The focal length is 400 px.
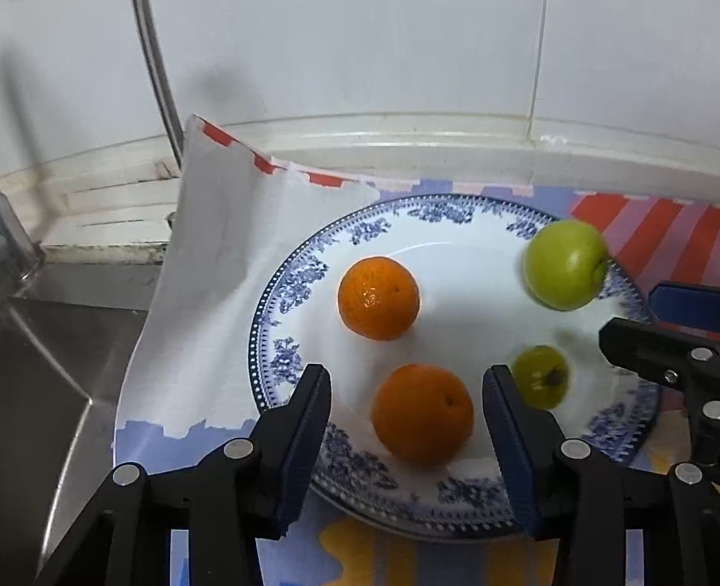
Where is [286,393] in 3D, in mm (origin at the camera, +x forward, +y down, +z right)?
(180, 47, -35)

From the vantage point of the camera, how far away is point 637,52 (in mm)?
193

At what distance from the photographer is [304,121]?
0.924ft

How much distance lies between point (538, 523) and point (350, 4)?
0.281 m

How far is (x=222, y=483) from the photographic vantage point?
0.227ft

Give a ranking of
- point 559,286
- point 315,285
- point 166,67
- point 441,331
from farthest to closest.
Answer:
point 166,67 > point 315,285 > point 441,331 > point 559,286

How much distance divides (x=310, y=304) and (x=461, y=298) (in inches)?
3.36

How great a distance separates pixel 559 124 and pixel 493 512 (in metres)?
0.264

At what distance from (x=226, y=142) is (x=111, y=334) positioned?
166mm

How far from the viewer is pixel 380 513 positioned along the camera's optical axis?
0.136 meters

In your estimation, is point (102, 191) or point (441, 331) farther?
point (102, 191)

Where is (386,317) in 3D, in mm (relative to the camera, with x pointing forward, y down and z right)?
(186, 12, 12)

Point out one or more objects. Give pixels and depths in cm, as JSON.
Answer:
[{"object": "big green apple", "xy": [566, 265], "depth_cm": 17.9}, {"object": "blue-rimmed white plate", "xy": [308, 281], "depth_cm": 23.1}, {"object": "small green fruit", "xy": [540, 376], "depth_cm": 14.7}, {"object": "white tiled wall", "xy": [411, 29], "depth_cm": 22.0}]

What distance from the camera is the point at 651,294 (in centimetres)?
13.7

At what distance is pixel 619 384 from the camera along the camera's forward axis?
0.528 ft

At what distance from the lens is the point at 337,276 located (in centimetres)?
23.4

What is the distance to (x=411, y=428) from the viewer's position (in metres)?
0.135
